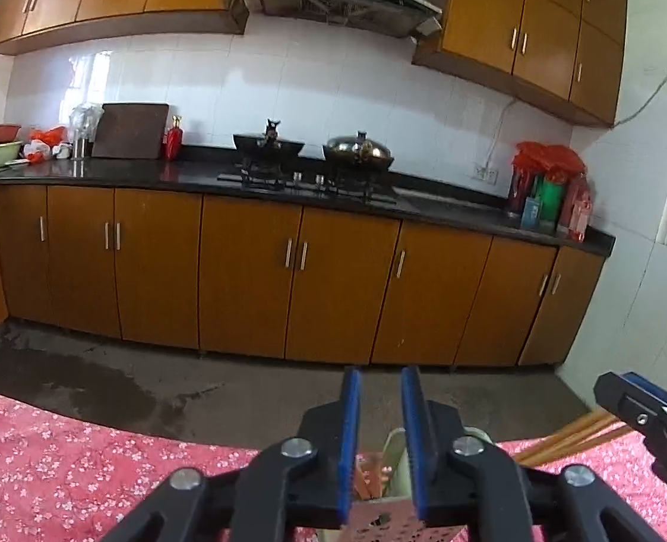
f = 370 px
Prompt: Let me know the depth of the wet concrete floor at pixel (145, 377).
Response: 4.4 ft.

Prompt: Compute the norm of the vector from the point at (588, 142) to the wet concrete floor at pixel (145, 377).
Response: 8.7 ft.

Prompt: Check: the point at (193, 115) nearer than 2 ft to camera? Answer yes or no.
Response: No.

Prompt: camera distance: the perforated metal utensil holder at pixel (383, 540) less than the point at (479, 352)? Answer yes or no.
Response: Yes.

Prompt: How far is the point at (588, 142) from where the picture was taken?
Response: 5.7 ft.

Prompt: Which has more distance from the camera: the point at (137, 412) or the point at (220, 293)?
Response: The point at (220, 293).

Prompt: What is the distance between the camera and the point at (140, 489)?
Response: 1.0 ft.

